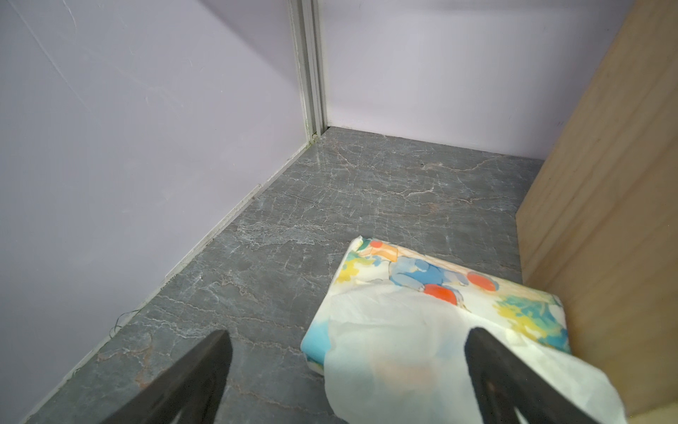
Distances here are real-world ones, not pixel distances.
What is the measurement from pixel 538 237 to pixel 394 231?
0.422ft

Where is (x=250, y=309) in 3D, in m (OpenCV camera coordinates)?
(-0.082, 0.083, 0.212)

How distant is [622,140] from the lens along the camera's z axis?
13.9cm

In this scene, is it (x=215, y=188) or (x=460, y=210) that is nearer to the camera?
(x=460, y=210)

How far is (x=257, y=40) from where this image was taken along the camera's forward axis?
1.099 feet

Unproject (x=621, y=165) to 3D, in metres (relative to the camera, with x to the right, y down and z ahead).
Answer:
(0.157, -0.023, 0.134)

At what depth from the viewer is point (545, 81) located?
0.325 m

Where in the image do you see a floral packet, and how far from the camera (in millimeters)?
(441, 294), 143 millimeters

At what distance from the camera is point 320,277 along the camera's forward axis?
0.232m

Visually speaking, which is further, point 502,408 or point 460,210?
point 460,210

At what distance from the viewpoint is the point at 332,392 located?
0.435ft

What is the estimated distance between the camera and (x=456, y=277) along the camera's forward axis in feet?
0.512

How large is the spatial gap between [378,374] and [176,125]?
293 millimetres

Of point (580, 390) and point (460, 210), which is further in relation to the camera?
point (460, 210)

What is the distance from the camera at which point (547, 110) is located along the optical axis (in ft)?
1.119

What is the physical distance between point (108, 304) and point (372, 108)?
0.440 meters

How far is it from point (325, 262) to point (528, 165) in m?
0.322

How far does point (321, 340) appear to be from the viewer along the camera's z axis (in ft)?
0.440
